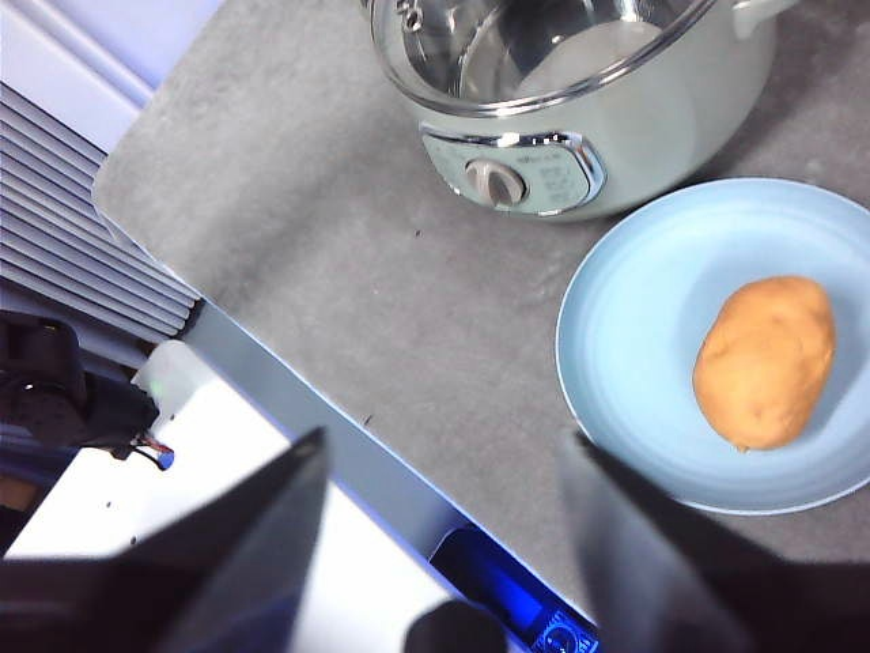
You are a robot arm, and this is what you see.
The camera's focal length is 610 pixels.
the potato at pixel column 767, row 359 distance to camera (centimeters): 30
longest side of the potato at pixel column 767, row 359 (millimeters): 93
